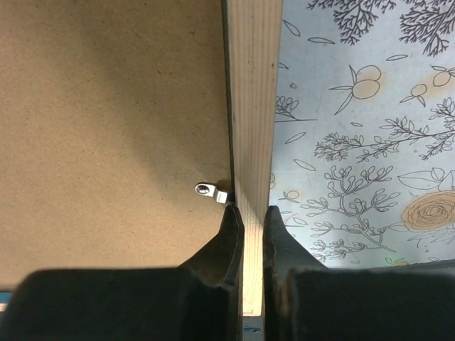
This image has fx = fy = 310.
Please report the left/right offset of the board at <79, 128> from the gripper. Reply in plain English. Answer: Seen from the wrist camera, the board at <79, 128> is offset from the fingertips by 7.5 cm to the left.
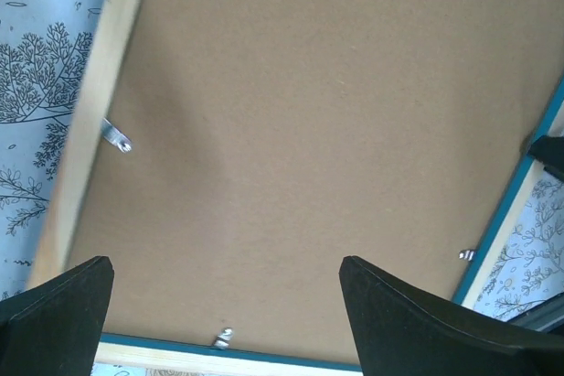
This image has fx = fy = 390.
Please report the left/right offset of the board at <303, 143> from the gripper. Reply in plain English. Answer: Seen from the wrist camera, the board at <303, 143> is offset from the fingertips by 4.6 cm to the right.
